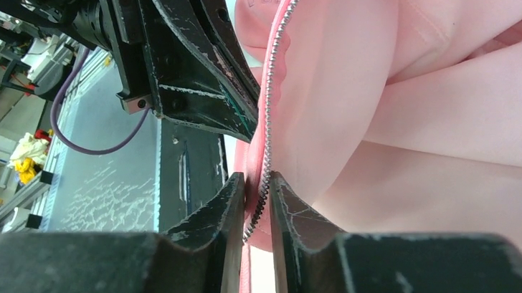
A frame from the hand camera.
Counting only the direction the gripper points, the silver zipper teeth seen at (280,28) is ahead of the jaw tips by 3 cm.
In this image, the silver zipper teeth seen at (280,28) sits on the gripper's right.
